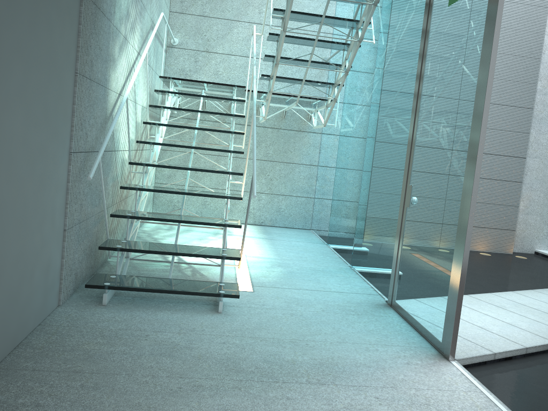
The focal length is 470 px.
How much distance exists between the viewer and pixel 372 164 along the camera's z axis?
3.78 meters

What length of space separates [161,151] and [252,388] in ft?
13.9

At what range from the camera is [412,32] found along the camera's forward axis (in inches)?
127

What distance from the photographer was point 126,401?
1.66 m

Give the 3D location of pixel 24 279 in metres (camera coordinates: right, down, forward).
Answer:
(-1.05, 0.38, 2.00)

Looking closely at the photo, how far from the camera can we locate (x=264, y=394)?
5.93 ft

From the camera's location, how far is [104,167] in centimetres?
315

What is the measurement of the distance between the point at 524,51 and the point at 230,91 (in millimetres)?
3738

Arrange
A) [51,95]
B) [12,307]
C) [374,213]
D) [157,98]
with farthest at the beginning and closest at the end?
[157,98], [374,213], [51,95], [12,307]

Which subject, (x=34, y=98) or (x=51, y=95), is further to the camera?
(x=51, y=95)

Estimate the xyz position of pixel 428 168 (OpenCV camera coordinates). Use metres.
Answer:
(0.90, -0.12, 2.76)

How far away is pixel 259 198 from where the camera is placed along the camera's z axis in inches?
231

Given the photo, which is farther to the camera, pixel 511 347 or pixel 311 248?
pixel 311 248

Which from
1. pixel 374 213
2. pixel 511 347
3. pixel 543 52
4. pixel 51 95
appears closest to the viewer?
pixel 51 95

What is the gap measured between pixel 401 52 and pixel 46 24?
235 centimetres

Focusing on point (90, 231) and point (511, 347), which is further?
point (90, 231)

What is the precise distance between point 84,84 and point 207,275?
154cm

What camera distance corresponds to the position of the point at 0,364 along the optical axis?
182cm

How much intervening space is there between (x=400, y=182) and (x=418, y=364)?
129cm

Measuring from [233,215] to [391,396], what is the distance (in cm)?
409

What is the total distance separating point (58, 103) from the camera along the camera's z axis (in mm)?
2207

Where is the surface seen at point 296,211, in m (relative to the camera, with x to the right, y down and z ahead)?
(0.28, 0.28, 5.92)

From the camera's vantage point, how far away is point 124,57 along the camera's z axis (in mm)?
3420
